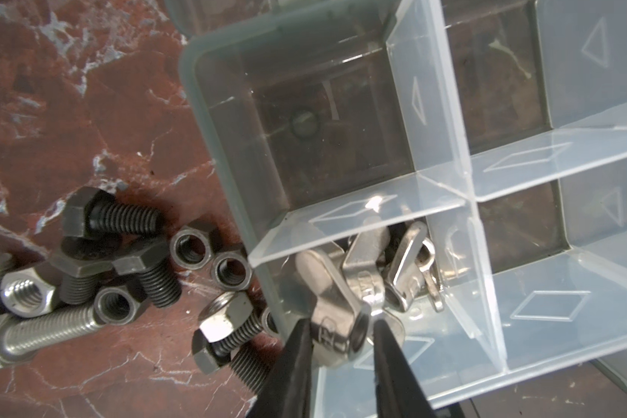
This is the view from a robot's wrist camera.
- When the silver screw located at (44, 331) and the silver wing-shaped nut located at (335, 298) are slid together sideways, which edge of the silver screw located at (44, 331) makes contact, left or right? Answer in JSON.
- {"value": "right"}
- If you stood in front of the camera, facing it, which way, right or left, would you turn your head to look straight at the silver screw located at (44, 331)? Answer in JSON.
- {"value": "right"}
